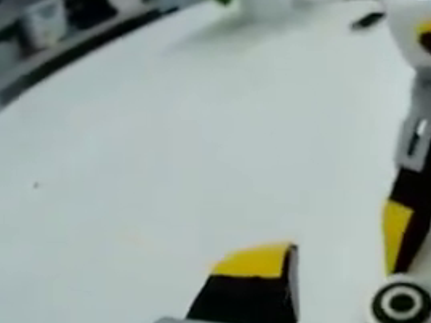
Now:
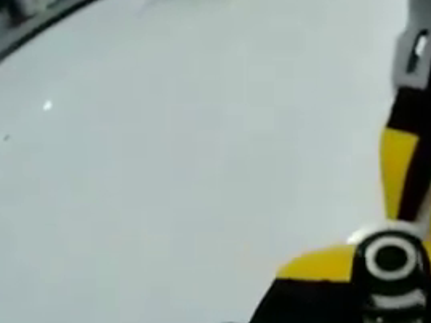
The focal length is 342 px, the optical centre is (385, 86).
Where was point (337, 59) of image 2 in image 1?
[350, 128]
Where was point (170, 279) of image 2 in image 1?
hidden
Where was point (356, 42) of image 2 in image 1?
[366, 109]
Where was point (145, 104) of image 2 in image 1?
[174, 166]
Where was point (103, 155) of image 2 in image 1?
[139, 215]
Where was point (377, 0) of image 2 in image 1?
[384, 62]
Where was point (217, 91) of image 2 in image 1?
[242, 157]
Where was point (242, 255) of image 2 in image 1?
hidden
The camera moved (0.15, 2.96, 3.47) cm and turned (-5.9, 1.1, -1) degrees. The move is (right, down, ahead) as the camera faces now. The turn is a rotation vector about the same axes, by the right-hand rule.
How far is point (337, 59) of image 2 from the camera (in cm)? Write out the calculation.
In image 1: (350, 128)
Lens distortion: small
Without the rotation = (350, 128) rotated by (5.9, -1.1, 1) degrees = (343, 92)
Disparity in y = 92 - 59 = 33 px
Pixels from centre = 92 - 86 = 6 px
Depth = (focal length * move down - pixels from centre * move ahead) / disparity = (342 * 2.96 - 6 * 3.47) / 33 = (1012.32 - 20.82) / 33 = 991.5 / 33 = 30.0 cm
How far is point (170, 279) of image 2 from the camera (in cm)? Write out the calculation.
In image 1: hidden, so can't triangulate
Depth by eye ≈ 12.1 cm
